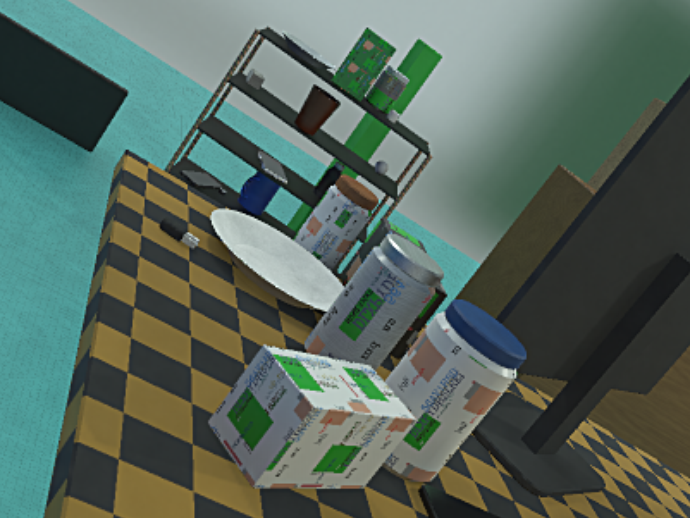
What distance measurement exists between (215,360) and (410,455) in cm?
17.9

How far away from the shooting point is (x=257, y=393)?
2.102ft

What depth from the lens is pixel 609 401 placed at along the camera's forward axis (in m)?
2.43

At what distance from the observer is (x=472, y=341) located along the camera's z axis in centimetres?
74.7

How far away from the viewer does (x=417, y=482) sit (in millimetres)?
795

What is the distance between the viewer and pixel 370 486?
736 millimetres

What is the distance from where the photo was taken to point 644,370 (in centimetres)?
117.1

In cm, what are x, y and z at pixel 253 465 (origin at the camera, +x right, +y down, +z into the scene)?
(-6.2, 14.0, 62.9)

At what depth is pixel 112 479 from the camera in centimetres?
54.3

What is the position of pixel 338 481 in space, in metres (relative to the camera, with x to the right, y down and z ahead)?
(-0.005, 0.166, 0.690)

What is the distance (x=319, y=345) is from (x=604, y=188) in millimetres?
296

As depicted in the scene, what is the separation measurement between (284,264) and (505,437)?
317 millimetres

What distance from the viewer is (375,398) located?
689 mm

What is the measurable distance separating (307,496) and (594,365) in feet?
1.50

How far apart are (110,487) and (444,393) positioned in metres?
0.31

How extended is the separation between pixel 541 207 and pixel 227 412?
2.16 metres

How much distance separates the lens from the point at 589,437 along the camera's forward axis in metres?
1.27

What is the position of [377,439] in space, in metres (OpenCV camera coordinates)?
(0.024, 0.134, 0.686)
